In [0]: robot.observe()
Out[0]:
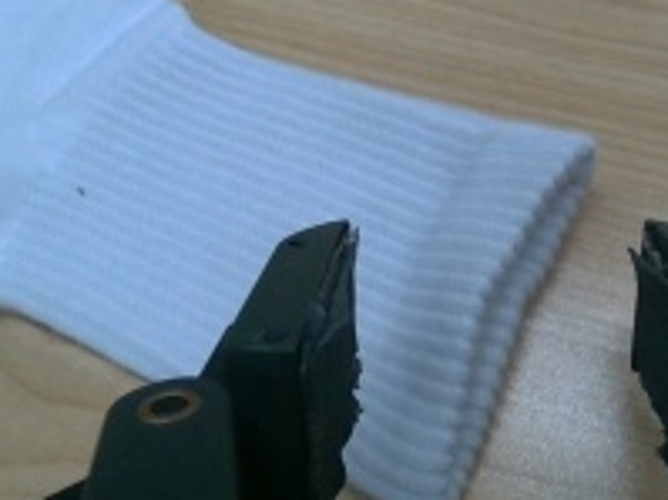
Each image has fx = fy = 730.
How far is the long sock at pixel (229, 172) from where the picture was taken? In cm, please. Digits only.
15.8
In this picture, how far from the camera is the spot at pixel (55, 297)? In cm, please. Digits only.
15.7
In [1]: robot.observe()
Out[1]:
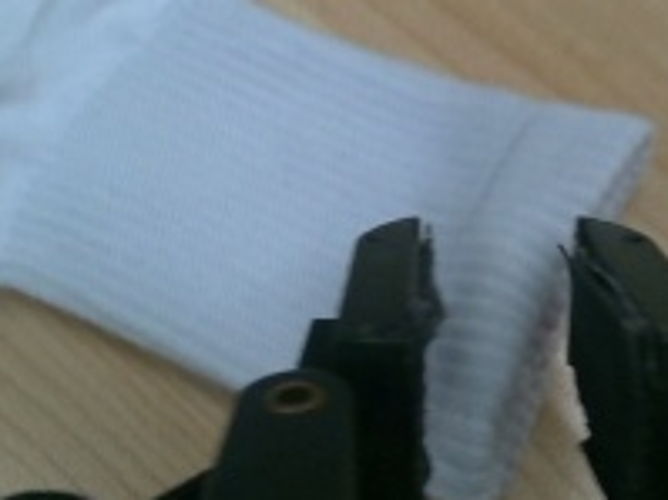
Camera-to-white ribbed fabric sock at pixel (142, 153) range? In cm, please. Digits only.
15.3
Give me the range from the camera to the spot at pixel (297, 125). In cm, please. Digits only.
14.9
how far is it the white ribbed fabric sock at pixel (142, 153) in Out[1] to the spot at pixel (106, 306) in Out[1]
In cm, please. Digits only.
3.2
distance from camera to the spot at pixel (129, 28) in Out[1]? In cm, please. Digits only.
16.2
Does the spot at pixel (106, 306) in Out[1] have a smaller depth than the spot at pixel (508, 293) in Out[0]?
No
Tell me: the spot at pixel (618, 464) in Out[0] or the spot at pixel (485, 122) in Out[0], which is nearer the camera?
spot at pixel (618, 464) in Out[0]
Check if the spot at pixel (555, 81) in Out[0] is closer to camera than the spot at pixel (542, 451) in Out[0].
No
